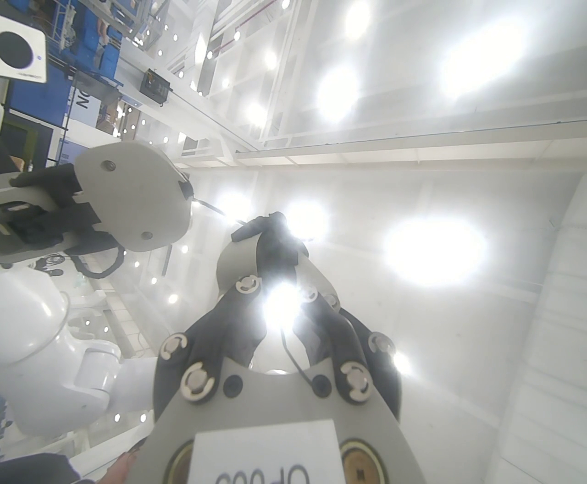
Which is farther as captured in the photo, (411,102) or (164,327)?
(164,327)

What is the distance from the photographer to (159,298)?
6509 millimetres

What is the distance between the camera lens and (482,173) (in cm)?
409.0

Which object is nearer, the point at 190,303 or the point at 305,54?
the point at 305,54

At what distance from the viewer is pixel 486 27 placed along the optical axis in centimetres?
344.2

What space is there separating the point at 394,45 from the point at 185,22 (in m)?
4.948

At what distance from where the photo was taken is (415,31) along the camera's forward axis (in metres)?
3.832

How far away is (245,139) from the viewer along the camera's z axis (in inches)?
233.39

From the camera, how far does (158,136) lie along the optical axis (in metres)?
6.262

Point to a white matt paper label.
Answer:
[268, 449]

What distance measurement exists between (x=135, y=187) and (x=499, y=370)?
6.410m

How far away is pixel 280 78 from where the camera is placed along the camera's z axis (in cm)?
494.0

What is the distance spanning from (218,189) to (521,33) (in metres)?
6.672

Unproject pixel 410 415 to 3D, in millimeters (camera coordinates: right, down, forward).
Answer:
(2834, 3853, 4520)

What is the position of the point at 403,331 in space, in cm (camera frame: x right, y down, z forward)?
(273.4, 204.9, 460.6)

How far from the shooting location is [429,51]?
3.800 meters

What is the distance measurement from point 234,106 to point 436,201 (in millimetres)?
5666

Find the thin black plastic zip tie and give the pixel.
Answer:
(212, 207)

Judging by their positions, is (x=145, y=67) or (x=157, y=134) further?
(x=157, y=134)
